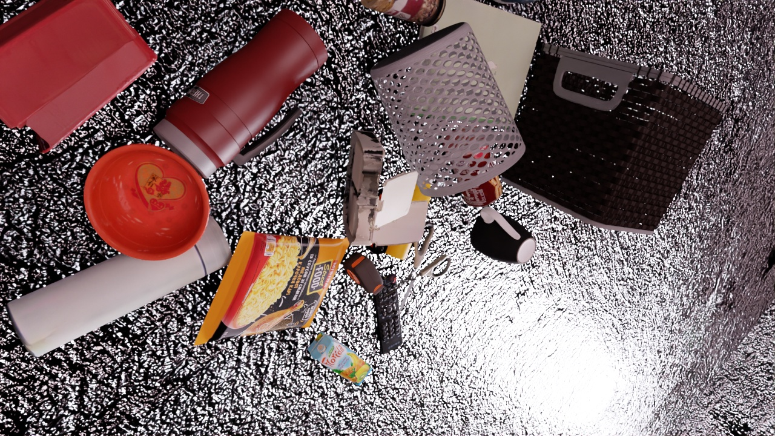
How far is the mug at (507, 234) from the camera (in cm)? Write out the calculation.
Opposite edges: (474, 224), (532, 256)
True size across the line of sight ≈ 12.0 cm
Size in pixels = √((532 - 474)² + (256 - 224)²) = 66 px
Focal length ≈ 560 px
Depth = focal length · true size / size in pixels = 560 · 12.0 / 66 = 101.8 cm
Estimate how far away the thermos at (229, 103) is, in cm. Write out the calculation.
Opposite edges: (179, 156), (320, 38)
True size across the line of sight ≈ 20.9 cm
Size in pixels = √((320 - 179)² + (156 - 38)²) = 184 px
Depth = focal length · true size / size in pixels = 560 · 20.9 / 184 = 63.6 cm
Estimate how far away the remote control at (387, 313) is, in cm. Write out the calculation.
Opposite edges: (384, 277), (392, 350)
True size across the line of sight ≈ 12.5 cm
Size in pixels = √((392 - 384)² + (350 - 277)²) = 73 px
Depth = focal length · true size / size in pixels = 560 · 12.5 / 73 = 95.9 cm
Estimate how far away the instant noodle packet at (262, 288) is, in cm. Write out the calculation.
Opposite edges: (195, 344), (347, 240)
True size across the line of sight ≈ 25.1 cm
Size in pixels = √((347 - 195)² + (344 - 240)²) = 184 px
Depth = focal length · true size / size in pixels = 560 · 25.1 / 184 = 76.4 cm
